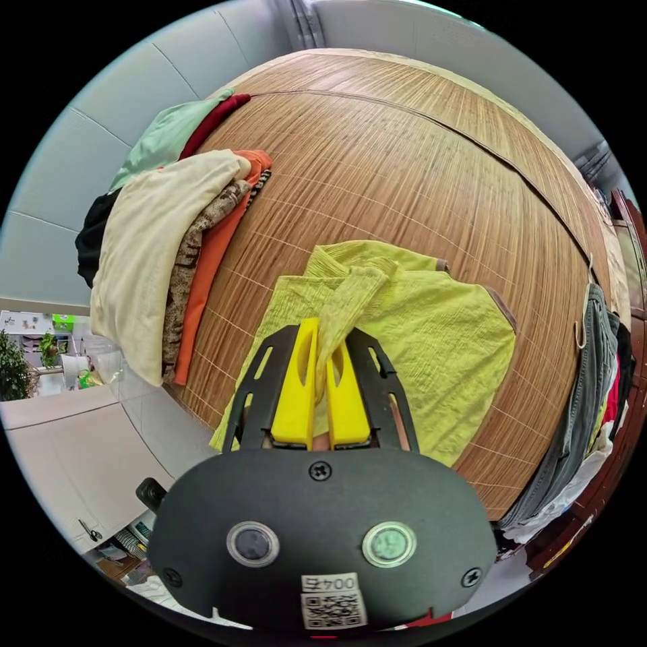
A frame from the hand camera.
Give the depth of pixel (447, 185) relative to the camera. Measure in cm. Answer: Approximately 22.4 centimetres.
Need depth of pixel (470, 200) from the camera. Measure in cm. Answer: Approximately 22.0 centimetres.
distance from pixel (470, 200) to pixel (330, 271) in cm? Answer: Approximately 28.6 centimetres.
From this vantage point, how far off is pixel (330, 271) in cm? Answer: Approximately 22.9 centimetres.
